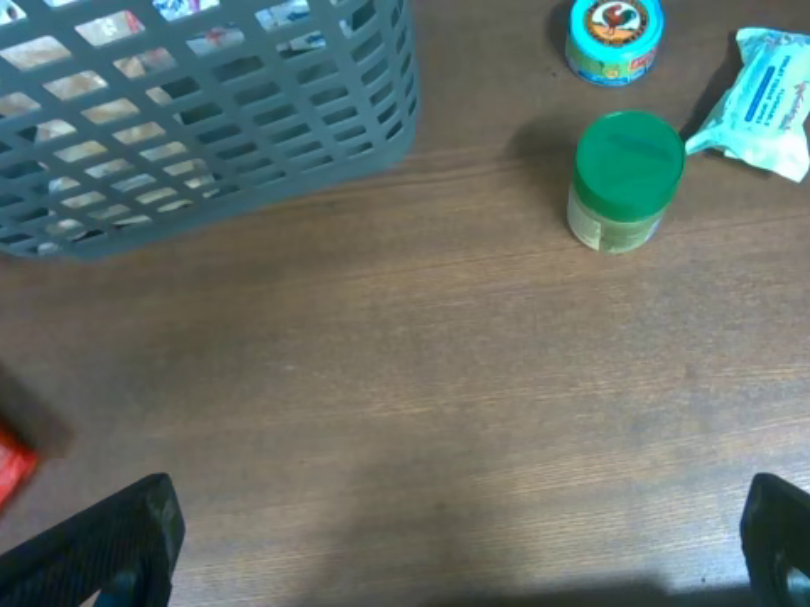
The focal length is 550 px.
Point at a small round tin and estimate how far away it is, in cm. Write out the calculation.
Location: (616, 26)
Edge pixels: (567, 42), (658, 42)
Span in pixels = 658 − 567 = 91 px
Real span ≈ 6.9 cm
Depth = focal length × real span / span in pixels = 550 × 6.9 / 91 = 41.7 cm
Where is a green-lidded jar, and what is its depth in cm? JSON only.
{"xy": [631, 157], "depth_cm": 33.6}
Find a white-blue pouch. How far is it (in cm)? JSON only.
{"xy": [793, 61], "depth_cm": 39.7}
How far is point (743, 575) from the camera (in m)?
0.34
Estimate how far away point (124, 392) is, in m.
0.42
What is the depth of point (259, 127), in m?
0.34
